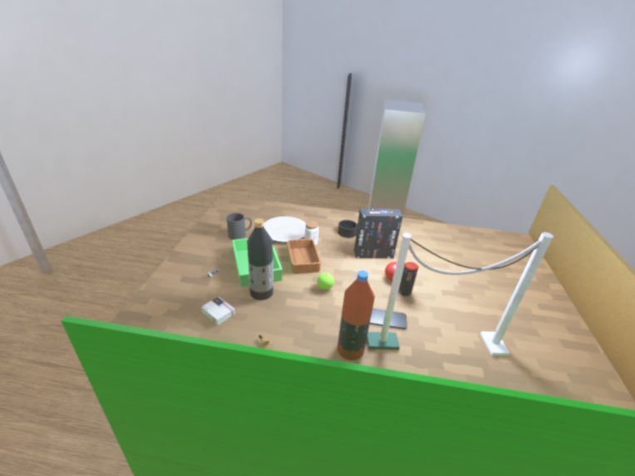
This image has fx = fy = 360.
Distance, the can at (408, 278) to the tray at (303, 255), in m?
About 0.47 metres
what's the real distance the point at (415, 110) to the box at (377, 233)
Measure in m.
About 1.21 metres
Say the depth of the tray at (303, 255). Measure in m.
About 1.57 metres
